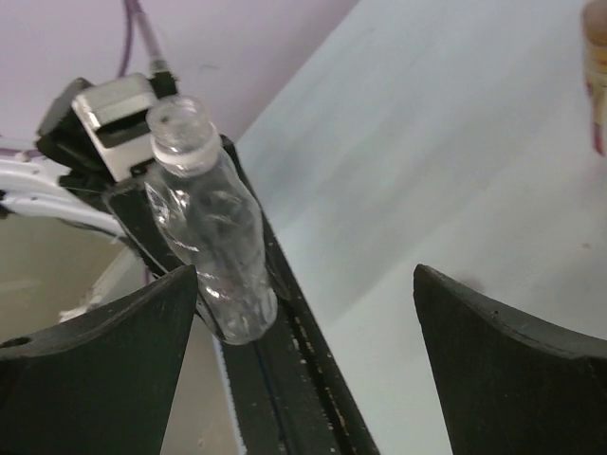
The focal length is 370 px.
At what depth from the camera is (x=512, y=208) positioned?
342mm

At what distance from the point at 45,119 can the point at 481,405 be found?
36.0 cm

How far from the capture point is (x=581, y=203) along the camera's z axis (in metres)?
0.31

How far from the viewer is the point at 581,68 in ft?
1.16

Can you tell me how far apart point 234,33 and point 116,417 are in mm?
729

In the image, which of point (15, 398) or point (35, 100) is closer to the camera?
point (15, 398)

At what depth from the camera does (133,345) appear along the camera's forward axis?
95mm

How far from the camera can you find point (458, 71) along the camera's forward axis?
0.45 m

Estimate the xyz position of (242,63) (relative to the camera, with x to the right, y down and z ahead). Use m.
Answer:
(-0.128, -0.325, 0.721)

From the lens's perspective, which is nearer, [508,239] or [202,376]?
[508,239]

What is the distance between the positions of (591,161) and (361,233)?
0.760 ft

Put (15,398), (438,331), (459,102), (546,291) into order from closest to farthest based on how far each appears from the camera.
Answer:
(15,398), (438,331), (546,291), (459,102)

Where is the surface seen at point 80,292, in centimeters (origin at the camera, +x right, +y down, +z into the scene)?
(-61.9, 17.0, 99.9)

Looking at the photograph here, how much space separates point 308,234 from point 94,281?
753 mm

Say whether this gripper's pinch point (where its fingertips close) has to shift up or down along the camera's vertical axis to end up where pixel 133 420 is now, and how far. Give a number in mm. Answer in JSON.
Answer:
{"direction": "down", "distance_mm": 33}

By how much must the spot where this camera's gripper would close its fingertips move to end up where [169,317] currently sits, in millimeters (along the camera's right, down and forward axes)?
(-43, 11, -30)

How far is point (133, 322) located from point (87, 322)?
10 millimetres

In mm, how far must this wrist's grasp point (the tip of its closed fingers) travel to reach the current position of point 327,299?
301

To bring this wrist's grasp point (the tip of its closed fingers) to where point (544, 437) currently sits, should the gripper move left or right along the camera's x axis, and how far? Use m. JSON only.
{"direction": "right", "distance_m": 0.046}

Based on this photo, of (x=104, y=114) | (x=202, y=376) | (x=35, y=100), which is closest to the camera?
(x=104, y=114)

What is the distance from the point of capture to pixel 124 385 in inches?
3.59

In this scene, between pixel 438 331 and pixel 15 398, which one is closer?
pixel 15 398

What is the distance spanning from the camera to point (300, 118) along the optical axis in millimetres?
643

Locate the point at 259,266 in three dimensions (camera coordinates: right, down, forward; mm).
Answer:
(-30, 23, 228)

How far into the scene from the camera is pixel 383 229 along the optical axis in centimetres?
42.9

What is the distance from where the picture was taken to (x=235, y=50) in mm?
703

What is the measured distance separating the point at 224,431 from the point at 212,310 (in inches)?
11.60
